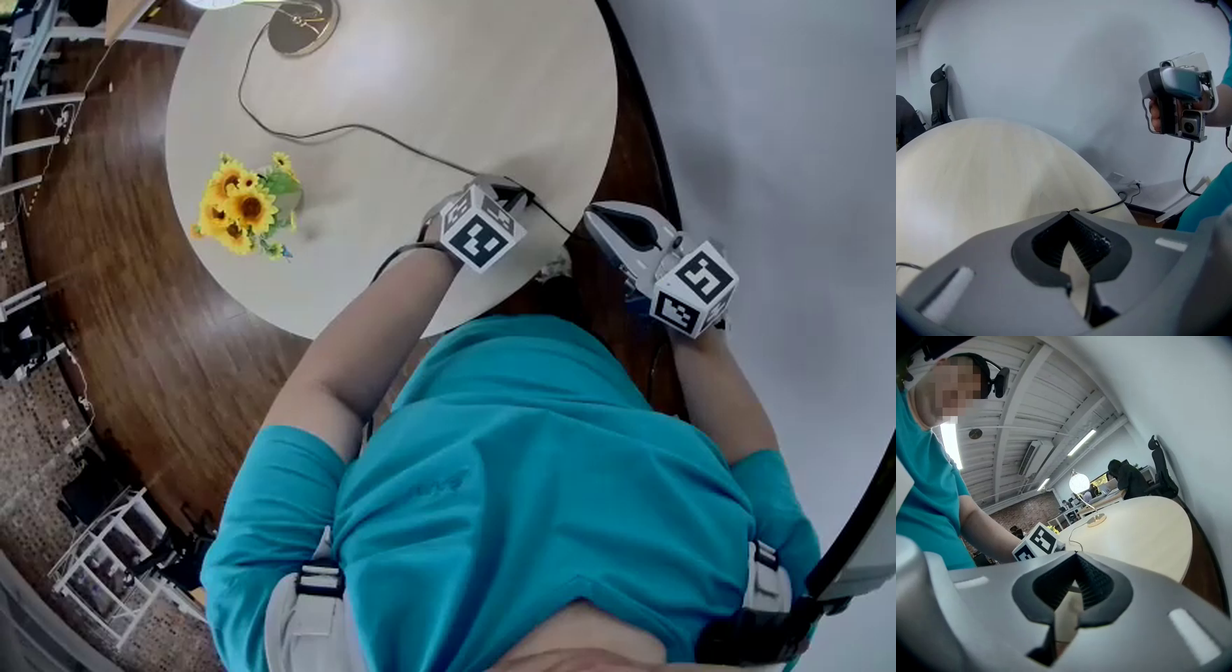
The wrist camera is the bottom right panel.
[request] What's the range from the camera to the surface at (1071, 419)? Reply in plain English.
[reply] It's about 2.97 meters away.
[request] How far off is the surface at (1059, 411) from whoever took this picture? Reply in plain English.
[reply] 2.61 meters.
[request] What is the range offset of the surface at (1023, 439) behind the surface at (1007, 433)? Reply in plain English.
[reply] 0.63 meters behind.
